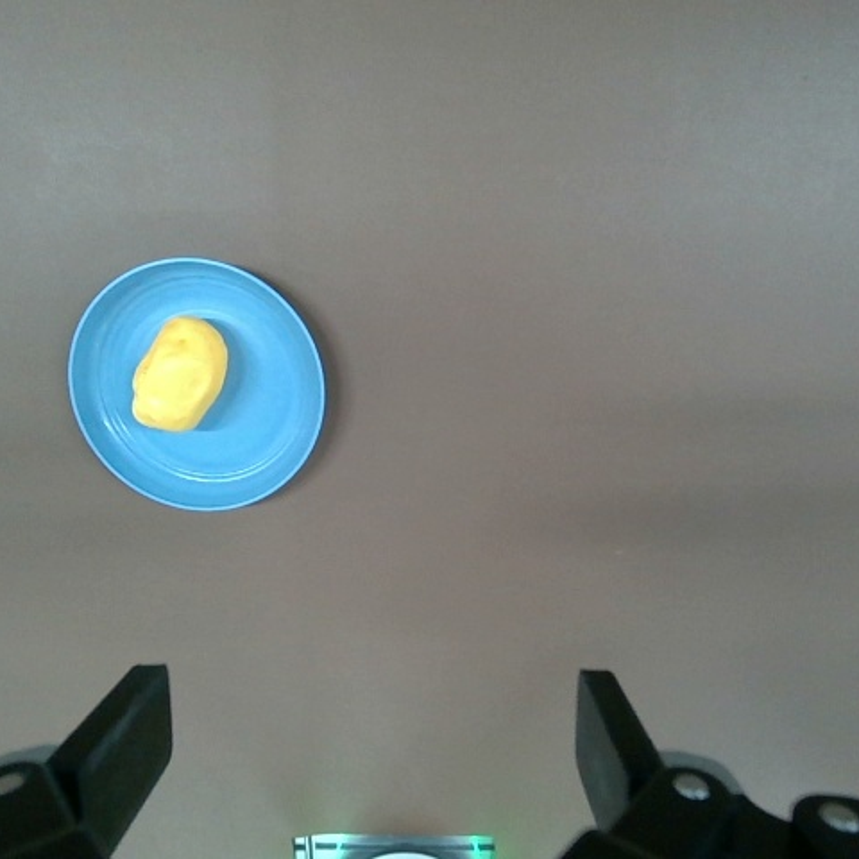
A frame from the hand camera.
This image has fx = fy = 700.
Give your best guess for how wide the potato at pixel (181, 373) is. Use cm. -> approximately 5.8 cm
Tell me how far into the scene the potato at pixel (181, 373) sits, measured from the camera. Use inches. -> approximately 19.6 in
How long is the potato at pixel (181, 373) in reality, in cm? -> approximately 8.7 cm
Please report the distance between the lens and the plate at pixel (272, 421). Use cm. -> approximately 55.0 cm
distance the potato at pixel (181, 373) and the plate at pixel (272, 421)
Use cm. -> approximately 8.3 cm
